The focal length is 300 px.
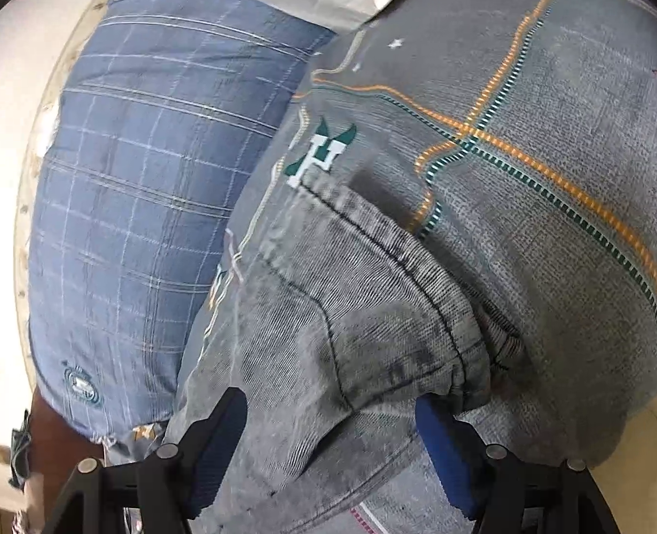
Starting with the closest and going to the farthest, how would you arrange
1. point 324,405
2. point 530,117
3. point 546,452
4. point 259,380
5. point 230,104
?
1. point 546,452
2. point 530,117
3. point 324,405
4. point 259,380
5. point 230,104

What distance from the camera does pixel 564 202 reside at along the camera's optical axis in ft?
0.298

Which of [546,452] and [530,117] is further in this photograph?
[530,117]

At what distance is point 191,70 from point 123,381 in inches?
27.60

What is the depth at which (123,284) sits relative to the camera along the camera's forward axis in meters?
0.505

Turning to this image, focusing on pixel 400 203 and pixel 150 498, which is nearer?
pixel 150 498

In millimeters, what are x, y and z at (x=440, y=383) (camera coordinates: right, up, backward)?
(49, -49, -116)

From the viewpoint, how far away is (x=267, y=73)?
43.0cm

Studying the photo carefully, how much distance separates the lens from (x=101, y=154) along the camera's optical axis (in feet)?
1.344

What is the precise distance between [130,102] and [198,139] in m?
0.167

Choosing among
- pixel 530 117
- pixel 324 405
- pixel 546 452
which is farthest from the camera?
pixel 324 405

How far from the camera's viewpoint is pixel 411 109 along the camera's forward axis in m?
0.173

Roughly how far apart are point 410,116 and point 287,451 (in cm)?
23.7

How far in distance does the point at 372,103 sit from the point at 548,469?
24.2cm

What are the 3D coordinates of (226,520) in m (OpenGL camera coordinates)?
(-0.113, -0.269, -0.222)

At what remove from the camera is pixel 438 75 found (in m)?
0.159

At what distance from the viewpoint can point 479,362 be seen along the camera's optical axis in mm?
107

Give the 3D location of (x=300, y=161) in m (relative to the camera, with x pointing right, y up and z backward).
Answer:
(-0.028, 0.106, -0.284)

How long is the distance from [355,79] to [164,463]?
0.991 ft

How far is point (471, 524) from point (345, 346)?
0.383ft

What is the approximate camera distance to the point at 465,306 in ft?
0.370

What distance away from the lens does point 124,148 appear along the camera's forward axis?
16.48 inches
